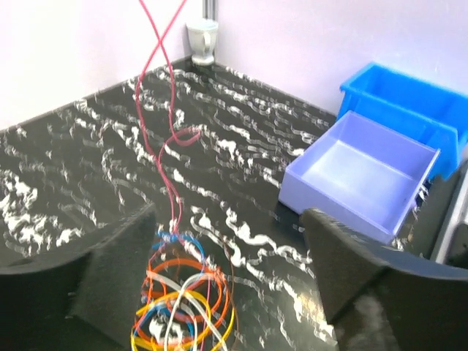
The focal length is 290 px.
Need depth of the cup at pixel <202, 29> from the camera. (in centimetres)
73.3 centimetres, roughly.

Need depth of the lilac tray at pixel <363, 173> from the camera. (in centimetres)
52.8 centimetres, roughly.

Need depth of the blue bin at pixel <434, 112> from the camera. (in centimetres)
57.9 centimetres, roughly.

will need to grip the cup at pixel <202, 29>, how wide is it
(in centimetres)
That'd be about 7.2 centimetres.

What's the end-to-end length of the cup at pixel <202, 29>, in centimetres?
Probably 12.4 centimetres.

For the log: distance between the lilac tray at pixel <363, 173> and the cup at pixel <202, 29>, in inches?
Roughly 21.1 inches.

